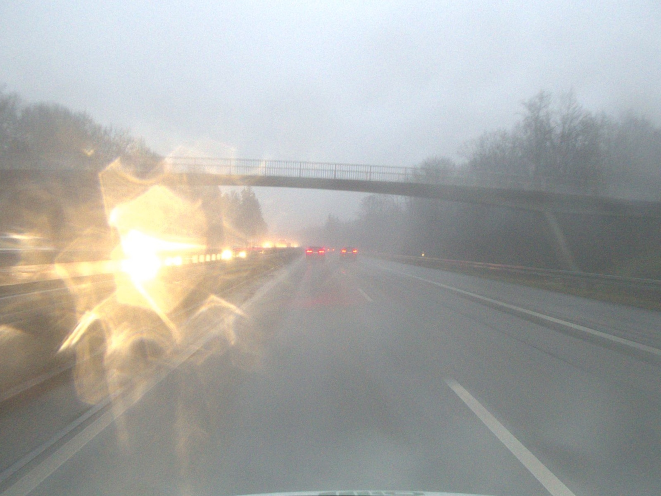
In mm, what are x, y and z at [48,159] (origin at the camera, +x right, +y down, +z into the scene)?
(-17691, -5309, 42032)

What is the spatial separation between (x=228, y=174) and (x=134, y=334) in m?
32.1

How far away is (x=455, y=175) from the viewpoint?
42.3 m

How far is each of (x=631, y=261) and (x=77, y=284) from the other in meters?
42.9

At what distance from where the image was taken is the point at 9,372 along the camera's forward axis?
23.0 feet

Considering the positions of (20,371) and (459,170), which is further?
(459,170)

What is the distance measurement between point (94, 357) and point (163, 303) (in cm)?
565

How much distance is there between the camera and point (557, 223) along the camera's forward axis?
142ft

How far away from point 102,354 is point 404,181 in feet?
115

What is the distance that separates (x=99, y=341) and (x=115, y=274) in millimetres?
4450

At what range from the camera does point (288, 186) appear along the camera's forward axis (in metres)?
43.0

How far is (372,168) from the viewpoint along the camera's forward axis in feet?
139

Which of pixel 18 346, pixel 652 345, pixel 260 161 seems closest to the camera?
pixel 18 346

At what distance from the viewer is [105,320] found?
1126cm

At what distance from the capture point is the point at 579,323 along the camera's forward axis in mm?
14180

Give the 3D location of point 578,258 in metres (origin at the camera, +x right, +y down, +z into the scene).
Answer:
(16.18, 0.68, 43.34)

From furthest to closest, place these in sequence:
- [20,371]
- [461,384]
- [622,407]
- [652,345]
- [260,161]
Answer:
[260,161] → [652,345] → [461,384] → [20,371] → [622,407]

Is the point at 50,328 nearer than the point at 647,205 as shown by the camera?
Yes

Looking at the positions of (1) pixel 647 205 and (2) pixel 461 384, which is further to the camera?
(1) pixel 647 205

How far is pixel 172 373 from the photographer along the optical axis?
827cm

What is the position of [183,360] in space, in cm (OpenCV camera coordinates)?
(-202, 147, 919)

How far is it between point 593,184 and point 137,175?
29.0 metres

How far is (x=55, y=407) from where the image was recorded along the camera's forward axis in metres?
6.39
